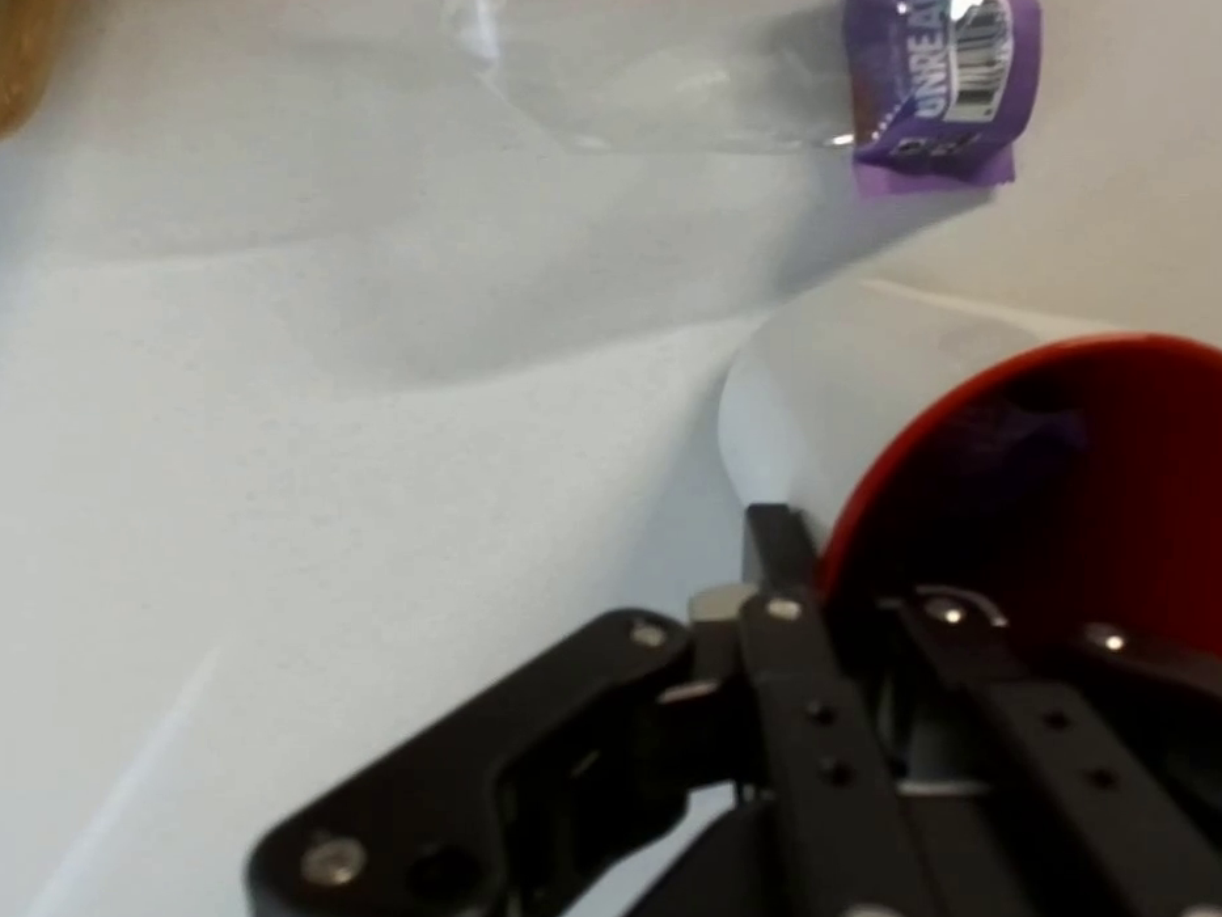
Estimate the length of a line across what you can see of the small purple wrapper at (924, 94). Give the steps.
Real size: about 4.1 cm
Edges: (853, 94), (1035, 94)
Size in pixels = 1035 - 853 = 182 px
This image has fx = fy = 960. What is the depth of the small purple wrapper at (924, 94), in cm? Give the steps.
Distance = focal length * real size / size in pixels = 960 * 4.1 / 182 = 21.6 cm
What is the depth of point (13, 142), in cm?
22.7
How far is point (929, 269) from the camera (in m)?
0.248
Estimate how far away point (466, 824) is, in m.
0.089
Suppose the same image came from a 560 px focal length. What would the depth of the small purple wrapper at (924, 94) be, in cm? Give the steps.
Distance = focal length * real size / size in pixels = 560 * 4.1 / 182 = 12.6 cm
